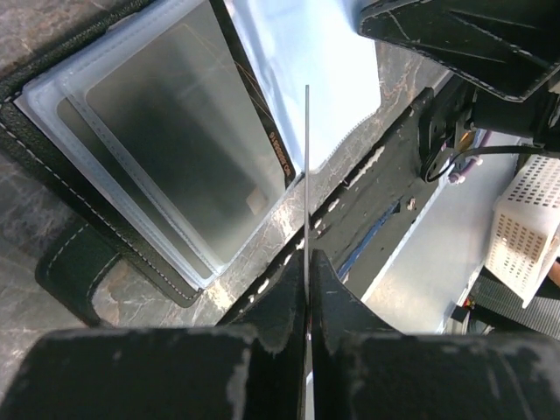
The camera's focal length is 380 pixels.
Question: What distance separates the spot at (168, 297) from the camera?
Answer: Approx. 156 mm

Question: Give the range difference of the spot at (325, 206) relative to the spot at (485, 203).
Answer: Approx. -347 mm

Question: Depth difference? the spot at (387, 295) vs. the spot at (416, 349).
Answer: Approx. 324 mm

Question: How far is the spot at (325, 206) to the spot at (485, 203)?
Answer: Approx. 459 mm

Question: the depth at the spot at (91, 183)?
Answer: Approx. 113 mm

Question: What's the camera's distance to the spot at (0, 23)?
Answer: Approx. 94 mm

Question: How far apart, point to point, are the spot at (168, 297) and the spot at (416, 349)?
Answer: Approx. 137 mm

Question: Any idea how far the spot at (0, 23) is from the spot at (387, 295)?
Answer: Approx. 337 mm

